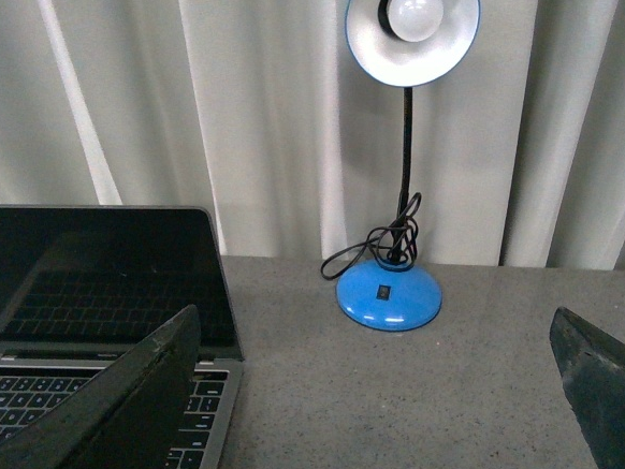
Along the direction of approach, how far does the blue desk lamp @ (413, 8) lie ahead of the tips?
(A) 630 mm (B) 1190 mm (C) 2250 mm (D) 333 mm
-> (D) 333 mm
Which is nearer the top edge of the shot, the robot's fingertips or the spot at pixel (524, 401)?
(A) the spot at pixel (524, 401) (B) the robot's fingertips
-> (B) the robot's fingertips
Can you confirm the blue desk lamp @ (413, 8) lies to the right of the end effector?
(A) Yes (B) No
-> (A) Yes
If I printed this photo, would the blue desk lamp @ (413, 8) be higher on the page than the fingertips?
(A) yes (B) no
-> (A) yes
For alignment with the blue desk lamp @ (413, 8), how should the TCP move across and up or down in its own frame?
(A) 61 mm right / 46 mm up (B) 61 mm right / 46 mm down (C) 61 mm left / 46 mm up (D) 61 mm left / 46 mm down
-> (A) 61 mm right / 46 mm up
